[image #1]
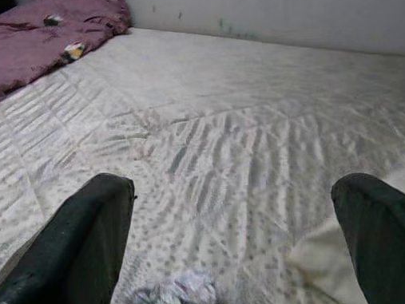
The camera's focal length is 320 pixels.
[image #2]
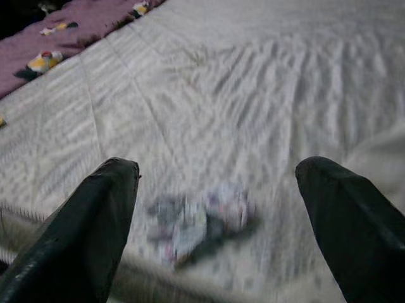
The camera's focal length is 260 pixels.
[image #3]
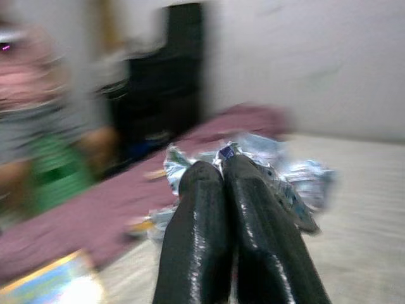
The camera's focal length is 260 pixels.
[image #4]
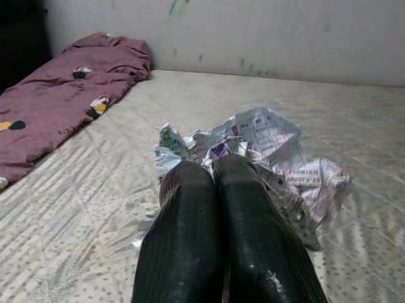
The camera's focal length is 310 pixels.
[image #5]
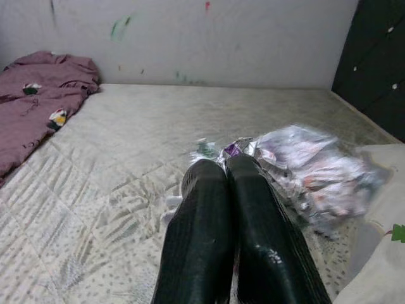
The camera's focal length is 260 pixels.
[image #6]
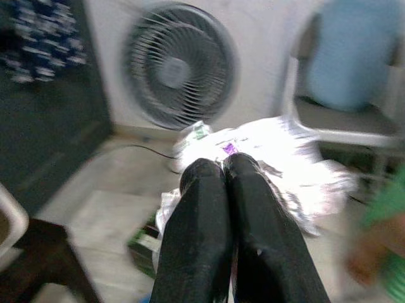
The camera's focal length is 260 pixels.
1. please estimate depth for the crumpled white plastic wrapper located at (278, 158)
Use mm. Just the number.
126
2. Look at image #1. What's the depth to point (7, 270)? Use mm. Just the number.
57
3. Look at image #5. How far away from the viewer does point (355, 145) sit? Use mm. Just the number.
905
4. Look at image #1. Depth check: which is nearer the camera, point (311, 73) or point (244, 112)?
point (244, 112)
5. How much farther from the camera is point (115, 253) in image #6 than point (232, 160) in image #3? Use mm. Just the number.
822
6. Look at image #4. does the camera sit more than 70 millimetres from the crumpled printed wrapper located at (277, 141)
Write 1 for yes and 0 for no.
1
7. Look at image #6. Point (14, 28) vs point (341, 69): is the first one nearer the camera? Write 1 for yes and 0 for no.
1
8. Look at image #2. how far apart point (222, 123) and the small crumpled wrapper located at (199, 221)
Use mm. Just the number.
201
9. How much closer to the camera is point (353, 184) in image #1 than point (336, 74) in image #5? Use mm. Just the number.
1214
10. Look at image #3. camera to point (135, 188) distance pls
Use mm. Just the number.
889
